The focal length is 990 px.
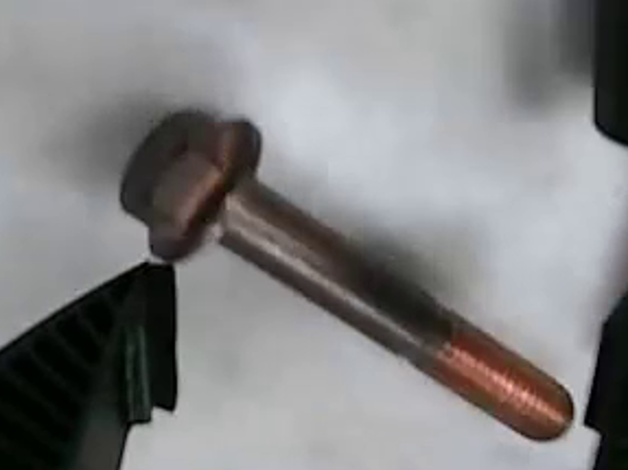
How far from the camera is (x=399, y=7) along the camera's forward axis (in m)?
0.13

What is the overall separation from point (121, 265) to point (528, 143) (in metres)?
0.06

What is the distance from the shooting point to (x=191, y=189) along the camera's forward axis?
0.13 metres

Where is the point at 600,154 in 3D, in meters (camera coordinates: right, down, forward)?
(0.039, -0.011, 0.138)

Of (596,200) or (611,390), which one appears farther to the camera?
(596,200)

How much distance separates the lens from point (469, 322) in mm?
148

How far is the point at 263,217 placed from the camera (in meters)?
0.13

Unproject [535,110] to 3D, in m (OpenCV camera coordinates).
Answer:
(0.029, -0.017, 0.134)

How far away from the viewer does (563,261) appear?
0.14 meters

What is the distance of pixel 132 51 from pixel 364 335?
51 millimetres

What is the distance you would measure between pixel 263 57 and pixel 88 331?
0.137 ft

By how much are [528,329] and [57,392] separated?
7.3 cm

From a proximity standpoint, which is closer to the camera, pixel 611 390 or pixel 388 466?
pixel 611 390

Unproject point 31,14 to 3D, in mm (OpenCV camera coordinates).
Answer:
(-36, -28, 123)

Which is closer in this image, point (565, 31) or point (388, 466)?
point (565, 31)

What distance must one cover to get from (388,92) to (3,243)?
0.191ft

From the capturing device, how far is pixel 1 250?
0.14 m

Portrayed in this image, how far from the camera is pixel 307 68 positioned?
129 mm

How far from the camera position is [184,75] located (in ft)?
0.42

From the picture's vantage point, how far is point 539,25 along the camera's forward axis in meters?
0.13
